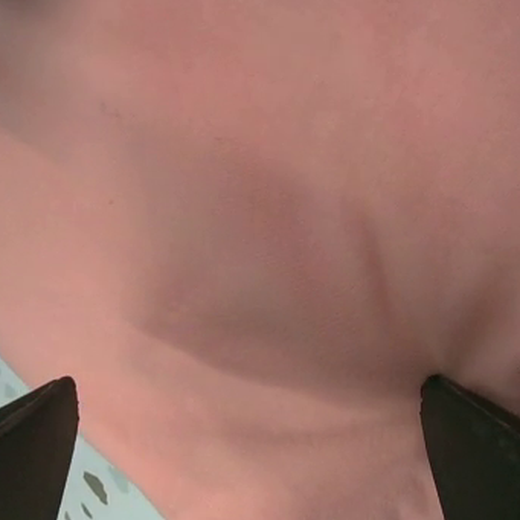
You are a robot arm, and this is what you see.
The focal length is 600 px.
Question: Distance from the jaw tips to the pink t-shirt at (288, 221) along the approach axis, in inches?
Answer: ~1.2 in

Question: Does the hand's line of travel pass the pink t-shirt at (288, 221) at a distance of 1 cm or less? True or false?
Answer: false

